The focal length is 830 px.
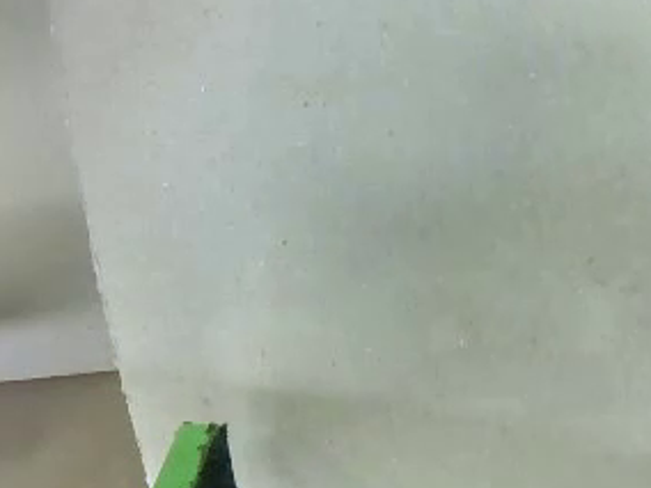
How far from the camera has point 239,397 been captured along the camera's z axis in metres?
0.144

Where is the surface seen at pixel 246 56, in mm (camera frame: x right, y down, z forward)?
(-12, -27, 118)

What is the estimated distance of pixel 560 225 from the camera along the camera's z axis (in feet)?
0.384

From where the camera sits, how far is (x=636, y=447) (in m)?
0.118

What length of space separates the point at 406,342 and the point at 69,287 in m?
0.181

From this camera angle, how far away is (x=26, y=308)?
27.9cm

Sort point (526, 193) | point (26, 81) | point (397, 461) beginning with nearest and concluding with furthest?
point (526, 193), point (397, 461), point (26, 81)

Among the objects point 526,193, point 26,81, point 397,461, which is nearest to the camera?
point 526,193

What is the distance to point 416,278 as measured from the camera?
12.1 cm

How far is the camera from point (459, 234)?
11.7 centimetres

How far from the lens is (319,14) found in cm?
11.1

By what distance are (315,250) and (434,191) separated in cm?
2.1

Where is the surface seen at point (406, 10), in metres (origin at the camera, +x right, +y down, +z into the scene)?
(0.011, -0.031, 0.107)

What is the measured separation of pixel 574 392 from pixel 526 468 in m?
0.018

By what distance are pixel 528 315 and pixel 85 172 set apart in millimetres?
78

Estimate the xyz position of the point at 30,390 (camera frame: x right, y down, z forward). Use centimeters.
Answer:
(-10.8, 5.3, 28.6)

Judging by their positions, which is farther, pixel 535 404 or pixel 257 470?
pixel 257 470

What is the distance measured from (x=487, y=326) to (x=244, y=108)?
48 mm

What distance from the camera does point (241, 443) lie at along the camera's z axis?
15.0 cm

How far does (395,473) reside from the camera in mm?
142

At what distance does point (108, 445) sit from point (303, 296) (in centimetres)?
14.6

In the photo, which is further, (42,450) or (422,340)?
(42,450)
